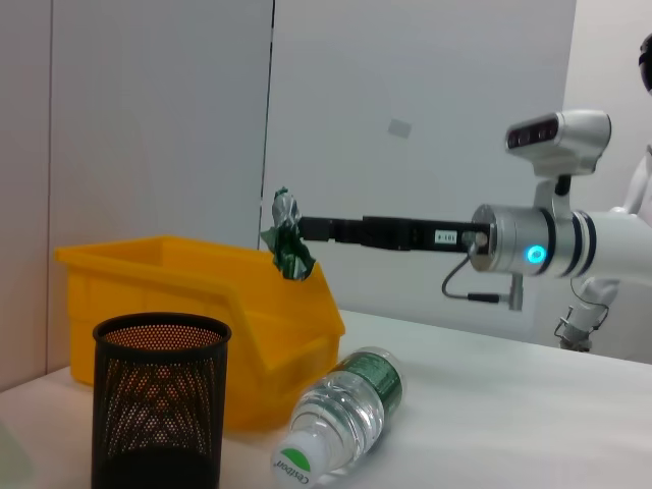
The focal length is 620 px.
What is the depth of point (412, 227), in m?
0.494
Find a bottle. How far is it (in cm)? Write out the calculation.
Location: (342, 418)
Edges: (308, 390), (365, 454)
Apparent span = sqrt((365 - 308)^2 + (454 - 390)^2) = 86 px
Real span ≈ 5.8 cm
Distance from the camera = focal length * real span / apparent span = 620 * 5.8 / 86 = 41.8 cm
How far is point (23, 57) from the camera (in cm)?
50.5
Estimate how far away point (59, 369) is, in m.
0.588
